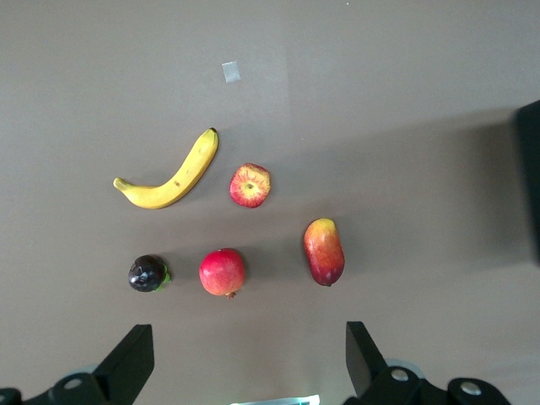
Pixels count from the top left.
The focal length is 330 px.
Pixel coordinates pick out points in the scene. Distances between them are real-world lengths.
### need distance the spot at pixel column 461, row 76 to the spot at pixel column 316, row 136
A rough figure will do.
10 inches

### Find the distance between the spot at pixel column 267, row 25 and the spot at pixel column 357, row 374. A rough figure will do.
21 inches

### Which is the far one, the spot at pixel column 357, row 374 or the spot at pixel column 486, row 62?
The spot at pixel column 486, row 62

### Tell me the distance from the viewpoint to the spot at pixel column 316, row 136. A rough figure will do.
22 inches

### What's the camera depth reading for the spot at pixel column 234, row 191? A rough figure will do.
20 inches

### Distance of the spot at pixel column 99, row 110 from the lens? A rough figure will do.
21 inches

### I want to know how far the spot at pixel column 486, row 62 is from the spot at pixel column 234, row 191. A rough figure will do.
19 inches

